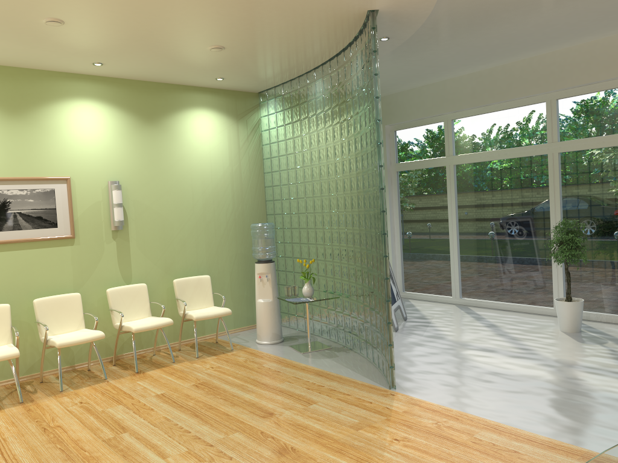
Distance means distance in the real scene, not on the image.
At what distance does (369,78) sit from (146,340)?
411cm

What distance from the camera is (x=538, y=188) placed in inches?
289

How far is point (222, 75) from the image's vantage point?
257 inches

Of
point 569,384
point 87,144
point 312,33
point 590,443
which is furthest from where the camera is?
point 87,144

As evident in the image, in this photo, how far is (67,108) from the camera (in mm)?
6021

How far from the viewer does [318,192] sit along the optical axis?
6633 mm

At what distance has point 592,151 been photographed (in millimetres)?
6757

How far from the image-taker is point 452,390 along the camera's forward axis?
4676 mm

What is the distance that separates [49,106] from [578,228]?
6308mm

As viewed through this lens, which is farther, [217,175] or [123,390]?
[217,175]

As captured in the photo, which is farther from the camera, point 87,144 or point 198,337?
point 198,337

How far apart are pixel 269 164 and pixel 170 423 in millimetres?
4150

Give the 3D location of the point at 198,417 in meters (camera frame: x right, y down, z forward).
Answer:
(-0.91, 1.54, 4.41)

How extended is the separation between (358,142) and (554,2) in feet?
7.51

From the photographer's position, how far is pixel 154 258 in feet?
21.9

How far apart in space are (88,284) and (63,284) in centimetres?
27

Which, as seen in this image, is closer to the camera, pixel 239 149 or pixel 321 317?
pixel 321 317

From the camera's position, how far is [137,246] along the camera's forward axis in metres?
6.53

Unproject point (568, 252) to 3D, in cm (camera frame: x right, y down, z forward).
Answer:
(303, 24, 625)

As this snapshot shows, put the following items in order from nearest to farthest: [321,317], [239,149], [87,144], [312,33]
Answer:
[312,33]
[87,144]
[321,317]
[239,149]

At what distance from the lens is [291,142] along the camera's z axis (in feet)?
23.4

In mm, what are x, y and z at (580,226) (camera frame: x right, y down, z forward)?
(3526, -67, 6941)

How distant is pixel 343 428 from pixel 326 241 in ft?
9.49
